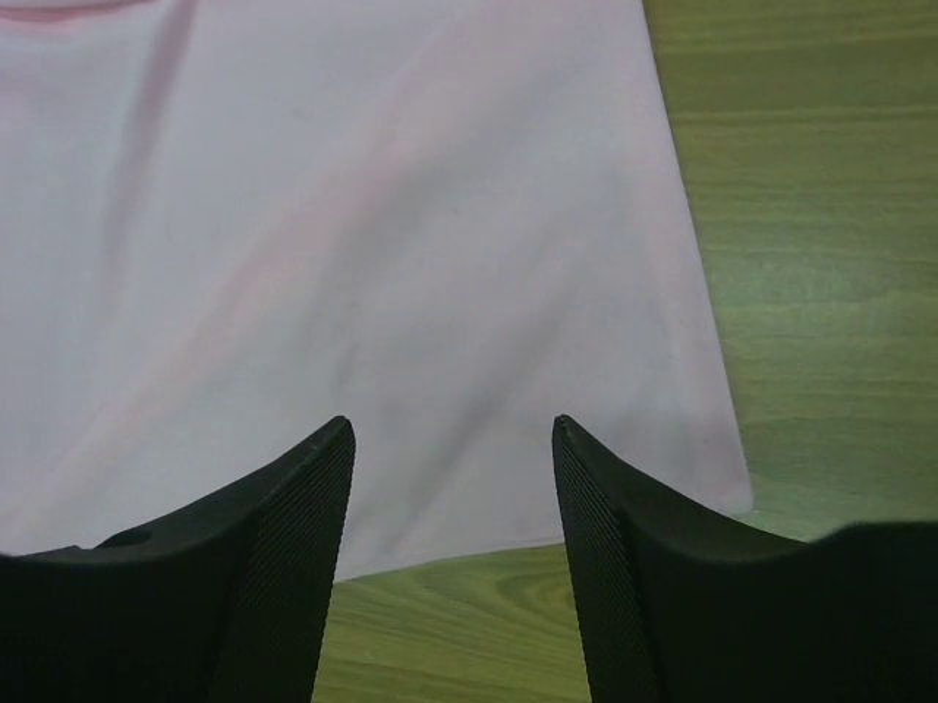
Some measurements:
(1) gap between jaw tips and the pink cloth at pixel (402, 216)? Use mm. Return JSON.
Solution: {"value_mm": 133}
